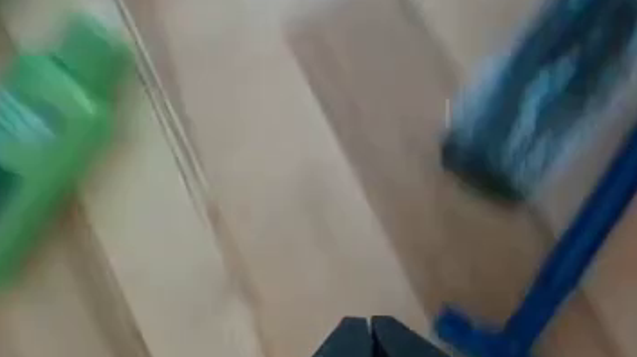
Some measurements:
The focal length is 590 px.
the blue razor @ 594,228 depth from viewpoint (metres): 0.156
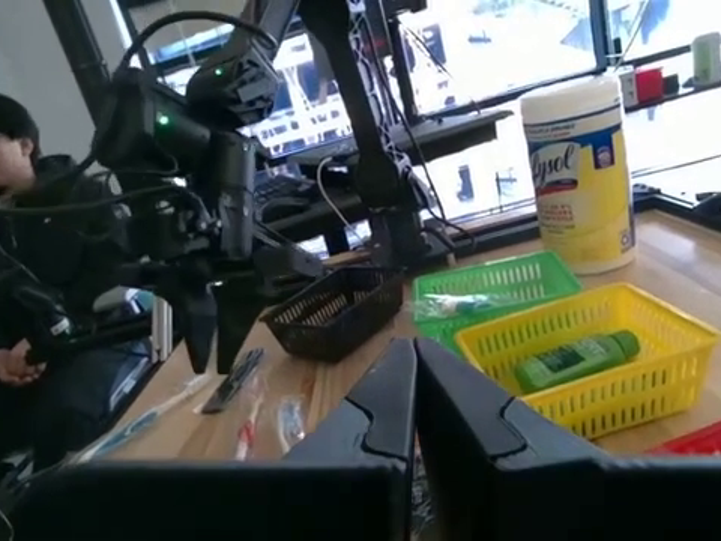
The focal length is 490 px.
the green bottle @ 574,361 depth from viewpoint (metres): 0.365
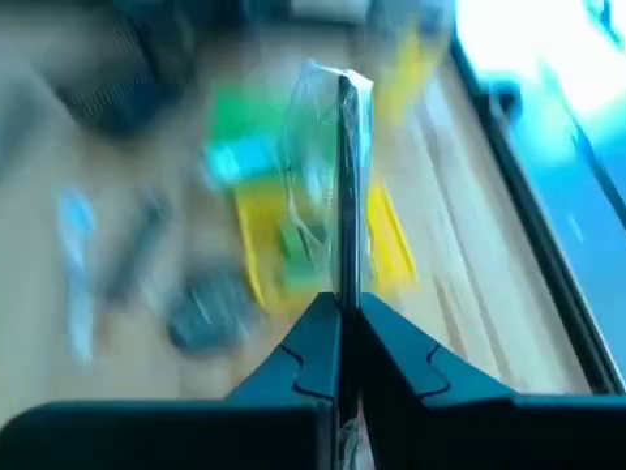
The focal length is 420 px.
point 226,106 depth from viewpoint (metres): 0.465
